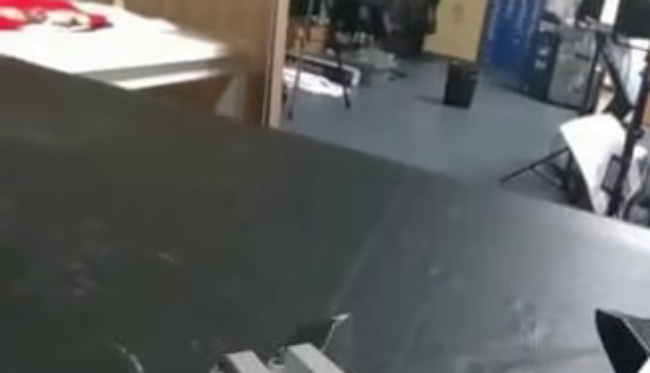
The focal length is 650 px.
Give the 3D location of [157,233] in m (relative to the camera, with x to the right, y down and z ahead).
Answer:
(-0.106, 0.031, 0.451)

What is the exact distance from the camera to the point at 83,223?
455 mm

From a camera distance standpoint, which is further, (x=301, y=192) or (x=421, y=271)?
(x=301, y=192)

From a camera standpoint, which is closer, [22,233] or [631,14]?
[22,233]

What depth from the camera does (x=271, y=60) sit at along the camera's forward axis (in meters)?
1.202

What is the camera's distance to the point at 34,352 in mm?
321

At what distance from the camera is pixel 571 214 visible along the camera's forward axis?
591 millimetres

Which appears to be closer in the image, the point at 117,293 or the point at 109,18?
the point at 117,293

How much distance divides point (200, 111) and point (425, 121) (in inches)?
160.05

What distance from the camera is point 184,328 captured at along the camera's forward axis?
1.152 ft

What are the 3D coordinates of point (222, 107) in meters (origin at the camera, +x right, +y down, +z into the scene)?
(-0.205, -0.164, 1.405)

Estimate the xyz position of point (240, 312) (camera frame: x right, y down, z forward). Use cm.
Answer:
(-4.4, 6.9, 37.2)

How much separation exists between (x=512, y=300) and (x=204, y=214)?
0.228 meters

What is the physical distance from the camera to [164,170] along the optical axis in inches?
22.27

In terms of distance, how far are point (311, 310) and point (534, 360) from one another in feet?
0.427

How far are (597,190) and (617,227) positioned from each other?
276.7cm

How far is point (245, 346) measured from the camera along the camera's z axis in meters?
0.341

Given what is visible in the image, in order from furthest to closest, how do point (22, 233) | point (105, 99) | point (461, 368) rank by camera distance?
point (105, 99) > point (22, 233) > point (461, 368)

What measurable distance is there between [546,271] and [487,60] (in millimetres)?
7678

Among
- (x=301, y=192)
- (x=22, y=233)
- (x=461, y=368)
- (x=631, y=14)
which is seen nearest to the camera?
(x=461, y=368)

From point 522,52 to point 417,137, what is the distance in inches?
156.09

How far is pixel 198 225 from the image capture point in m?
0.472

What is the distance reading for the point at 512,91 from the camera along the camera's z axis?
6540mm
